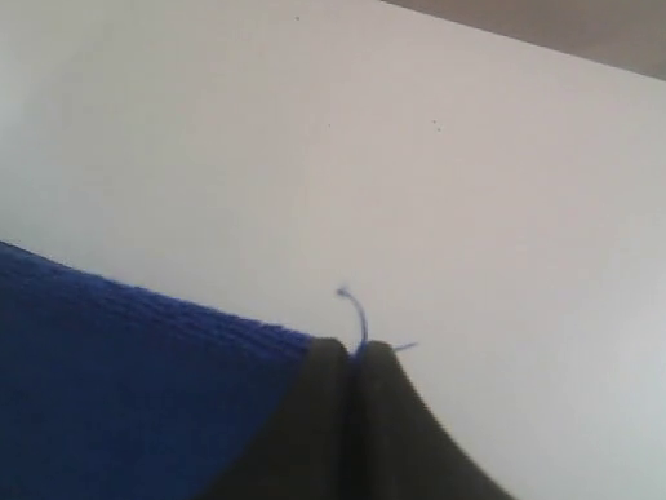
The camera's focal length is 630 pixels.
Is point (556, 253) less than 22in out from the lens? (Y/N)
Y
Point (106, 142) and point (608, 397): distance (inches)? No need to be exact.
About 11in
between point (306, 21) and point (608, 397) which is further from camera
Point (306, 21)
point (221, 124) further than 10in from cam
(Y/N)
Y
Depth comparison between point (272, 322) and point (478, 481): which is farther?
Point (272, 322)
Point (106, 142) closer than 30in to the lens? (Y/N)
Y
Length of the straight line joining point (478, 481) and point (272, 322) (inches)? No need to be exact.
About 9in
